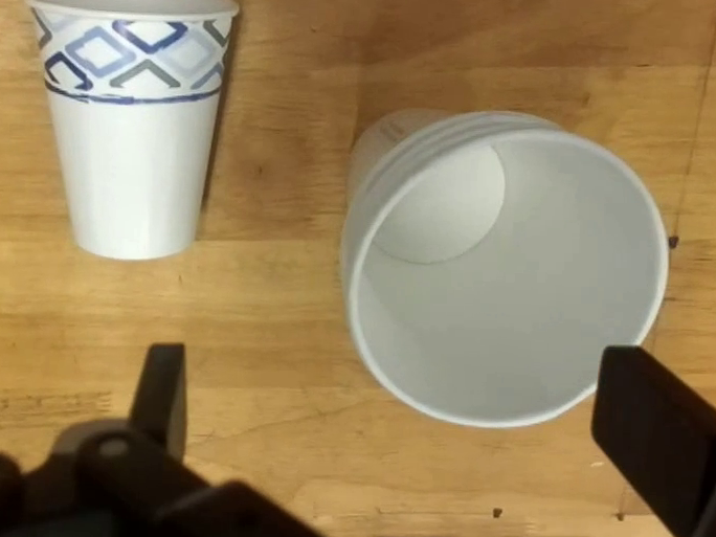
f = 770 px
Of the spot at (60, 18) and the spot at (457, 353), the spot at (60, 18) is lower.
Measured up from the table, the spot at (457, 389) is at 13.1 centimetres.
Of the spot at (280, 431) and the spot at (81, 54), the spot at (81, 54) is higher.
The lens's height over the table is 33.6 centimetres.
